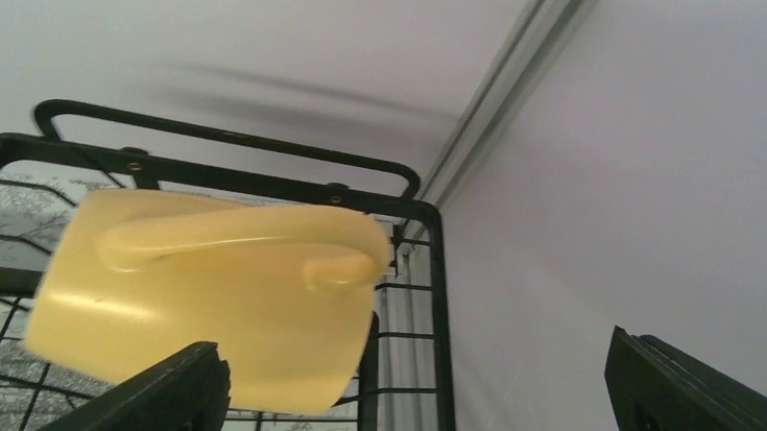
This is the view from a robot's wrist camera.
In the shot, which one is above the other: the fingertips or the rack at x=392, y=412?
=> The fingertips appear above the rack at x=392, y=412 in the shot.
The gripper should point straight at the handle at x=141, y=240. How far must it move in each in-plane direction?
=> The gripper is lined up with the handle at x=141, y=240 once it moves 8.7cm to the left and 0.4cm up.
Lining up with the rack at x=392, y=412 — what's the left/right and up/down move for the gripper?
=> To aim the arm at the rack, jog it 3.1cm to the left and 27.4cm down.
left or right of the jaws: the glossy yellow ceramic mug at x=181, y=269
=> The glossy yellow ceramic mug is positioned to the gripper's left.
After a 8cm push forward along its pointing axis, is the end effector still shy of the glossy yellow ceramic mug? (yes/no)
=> no
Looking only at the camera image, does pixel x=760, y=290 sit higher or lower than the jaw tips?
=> Pixel x=760, y=290 is higher in the camera image.
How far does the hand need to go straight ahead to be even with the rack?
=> Moving straight along its axis, the tool tip reaches the level of the rack after 21.5cm.
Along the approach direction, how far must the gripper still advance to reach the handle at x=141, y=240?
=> The handle at x=141, y=240 lies ahead of the gripper tips, along the gripper axis, by 4.3cm.
